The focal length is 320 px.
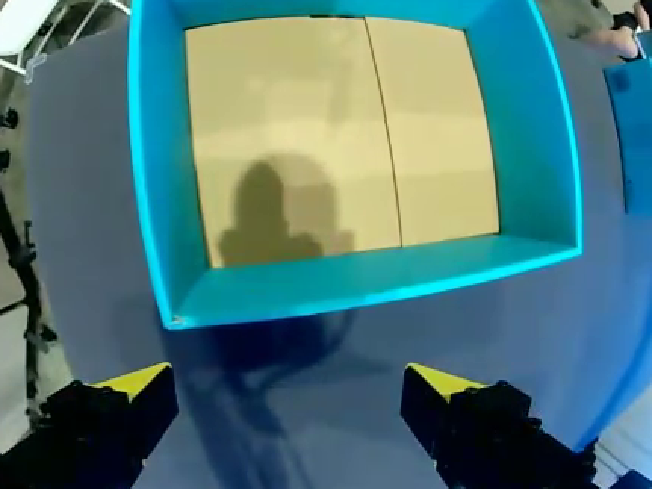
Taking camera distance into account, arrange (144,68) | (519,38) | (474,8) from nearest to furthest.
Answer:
(144,68)
(519,38)
(474,8)

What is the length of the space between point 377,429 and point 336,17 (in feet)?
1.743

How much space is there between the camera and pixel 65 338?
0.306 metres

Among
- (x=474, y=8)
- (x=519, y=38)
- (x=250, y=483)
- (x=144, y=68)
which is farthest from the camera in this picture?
(x=250, y=483)

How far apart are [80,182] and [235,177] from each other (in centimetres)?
19.3

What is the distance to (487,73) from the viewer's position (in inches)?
12.74

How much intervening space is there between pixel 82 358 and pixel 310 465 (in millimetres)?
354

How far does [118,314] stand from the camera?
12.40 inches

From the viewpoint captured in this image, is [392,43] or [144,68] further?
[392,43]

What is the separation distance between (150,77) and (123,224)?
0.604 feet

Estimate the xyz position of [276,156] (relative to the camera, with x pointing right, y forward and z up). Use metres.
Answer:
(-0.051, 0.320, 0.091)

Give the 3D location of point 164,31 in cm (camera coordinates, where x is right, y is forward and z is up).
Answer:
(-13.8, 21.3, 19.4)

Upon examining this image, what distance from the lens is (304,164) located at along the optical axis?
1.070 ft

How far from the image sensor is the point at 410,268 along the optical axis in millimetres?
263

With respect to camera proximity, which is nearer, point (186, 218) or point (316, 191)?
point (186, 218)

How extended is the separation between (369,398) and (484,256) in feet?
0.770

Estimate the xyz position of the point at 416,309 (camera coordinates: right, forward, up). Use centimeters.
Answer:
(11.1, 37.4, -7.8)

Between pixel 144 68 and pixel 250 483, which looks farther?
pixel 250 483

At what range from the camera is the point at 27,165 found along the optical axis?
0.270 m

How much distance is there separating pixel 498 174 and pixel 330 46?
256mm

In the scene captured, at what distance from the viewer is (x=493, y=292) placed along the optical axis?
392 millimetres

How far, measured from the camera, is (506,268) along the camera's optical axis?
0.751 ft

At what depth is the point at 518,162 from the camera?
0.317 metres
